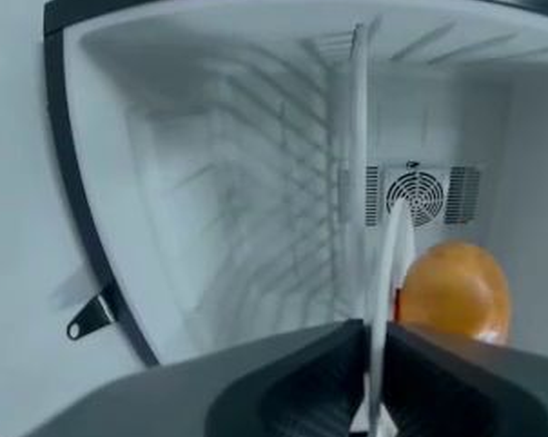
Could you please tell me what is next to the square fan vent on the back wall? The fan vent is actually round, and it has slotted grilles on either side of it.
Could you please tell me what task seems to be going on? Handling a thin white object
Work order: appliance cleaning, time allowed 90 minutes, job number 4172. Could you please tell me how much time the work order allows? The work order allows 90 minutes.
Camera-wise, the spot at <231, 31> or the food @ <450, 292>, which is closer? The nearer one is the food @ <450, 292>.
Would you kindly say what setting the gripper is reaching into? Inside of a refrigerator
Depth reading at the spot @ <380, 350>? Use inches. Close to 3.8 inches.
